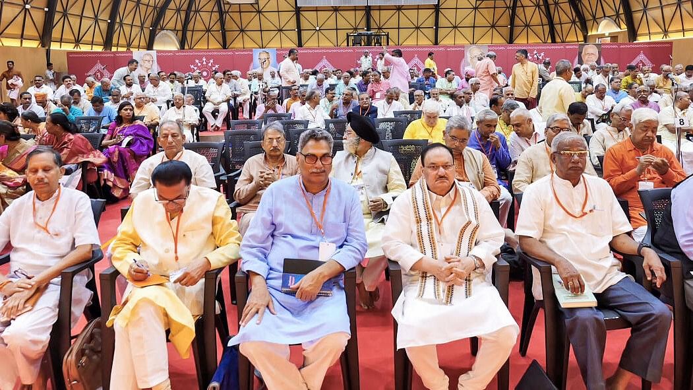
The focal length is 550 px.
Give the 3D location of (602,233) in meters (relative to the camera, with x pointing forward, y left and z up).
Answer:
(2.82, -1.32, -0.20)

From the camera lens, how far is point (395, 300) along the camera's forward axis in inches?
101

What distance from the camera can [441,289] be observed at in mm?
2604

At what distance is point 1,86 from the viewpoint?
14.9 m

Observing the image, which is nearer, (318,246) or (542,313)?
(318,246)

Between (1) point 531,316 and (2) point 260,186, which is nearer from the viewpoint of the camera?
(1) point 531,316

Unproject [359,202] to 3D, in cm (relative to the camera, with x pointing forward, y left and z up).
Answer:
(287, -7, -4)

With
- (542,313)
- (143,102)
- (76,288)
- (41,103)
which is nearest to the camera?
(76,288)

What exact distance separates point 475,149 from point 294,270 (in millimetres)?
2098

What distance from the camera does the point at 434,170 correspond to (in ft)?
8.93

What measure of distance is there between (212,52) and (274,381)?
1533 cm

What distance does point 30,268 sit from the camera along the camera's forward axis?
111 inches

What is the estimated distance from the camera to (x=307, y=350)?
95.5 inches

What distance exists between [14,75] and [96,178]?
32.8 feet

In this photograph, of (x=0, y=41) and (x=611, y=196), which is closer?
(x=611, y=196)

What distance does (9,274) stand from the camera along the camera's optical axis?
112 inches

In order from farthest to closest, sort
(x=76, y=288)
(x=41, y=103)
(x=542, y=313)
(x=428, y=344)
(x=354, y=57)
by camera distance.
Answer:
(x=354, y=57)
(x=41, y=103)
(x=542, y=313)
(x=76, y=288)
(x=428, y=344)

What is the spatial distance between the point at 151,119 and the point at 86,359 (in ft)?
22.4

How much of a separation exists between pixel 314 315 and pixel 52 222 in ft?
4.86

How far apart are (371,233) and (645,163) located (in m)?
1.82

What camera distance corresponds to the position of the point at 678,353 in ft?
8.52

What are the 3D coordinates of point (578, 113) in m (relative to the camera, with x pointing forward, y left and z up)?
(4.93, -2.08, 0.73)

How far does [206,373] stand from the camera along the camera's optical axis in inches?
103
